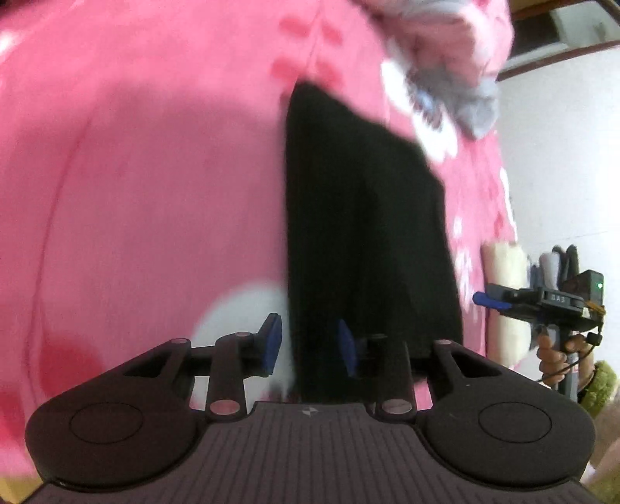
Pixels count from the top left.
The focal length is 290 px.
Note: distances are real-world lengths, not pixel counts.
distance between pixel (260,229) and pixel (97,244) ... 11cm
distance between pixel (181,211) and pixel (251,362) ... 11cm
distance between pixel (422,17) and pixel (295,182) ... 37cm
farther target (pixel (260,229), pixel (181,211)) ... Pixel (260,229)
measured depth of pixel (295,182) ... 21cm
